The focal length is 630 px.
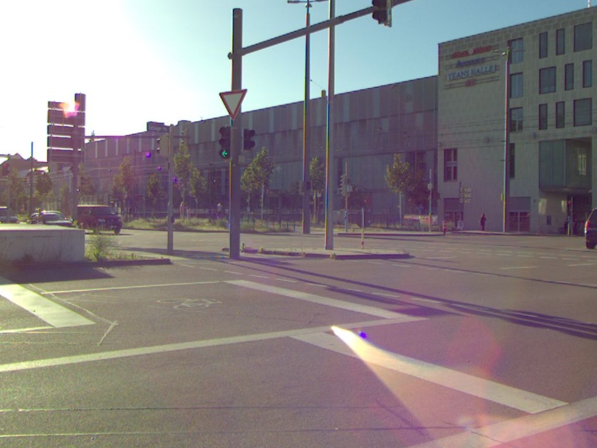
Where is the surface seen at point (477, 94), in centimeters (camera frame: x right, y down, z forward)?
(1939, -1372, 7309)

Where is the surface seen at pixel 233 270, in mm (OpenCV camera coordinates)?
(-1284, 866, 12244)

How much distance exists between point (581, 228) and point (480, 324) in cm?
1997

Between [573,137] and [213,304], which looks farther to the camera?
[573,137]

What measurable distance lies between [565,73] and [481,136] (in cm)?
1003

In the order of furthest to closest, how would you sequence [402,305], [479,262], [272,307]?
[479,262]
[402,305]
[272,307]

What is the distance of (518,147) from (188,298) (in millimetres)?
66137

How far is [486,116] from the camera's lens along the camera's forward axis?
72378 millimetres

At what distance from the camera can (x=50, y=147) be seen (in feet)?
102

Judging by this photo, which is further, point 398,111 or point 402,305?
point 398,111

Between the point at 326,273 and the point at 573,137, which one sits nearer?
the point at 326,273

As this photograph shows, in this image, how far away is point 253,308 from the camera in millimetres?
8405

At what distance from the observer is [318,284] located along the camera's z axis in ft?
35.6

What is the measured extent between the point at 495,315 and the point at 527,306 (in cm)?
98

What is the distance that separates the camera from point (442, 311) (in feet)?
29.0

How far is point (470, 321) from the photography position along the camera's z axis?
8.31 m

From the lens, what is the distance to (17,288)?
29.9 feet

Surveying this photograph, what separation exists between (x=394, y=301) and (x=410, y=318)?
1.20 meters

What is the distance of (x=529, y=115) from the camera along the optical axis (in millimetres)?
69009

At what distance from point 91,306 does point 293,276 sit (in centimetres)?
459

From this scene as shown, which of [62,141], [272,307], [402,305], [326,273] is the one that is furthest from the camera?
[62,141]

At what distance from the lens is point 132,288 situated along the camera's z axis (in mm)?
9626

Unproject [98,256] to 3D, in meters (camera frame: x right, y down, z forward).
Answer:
(-4.26, 0.67, 13.09)
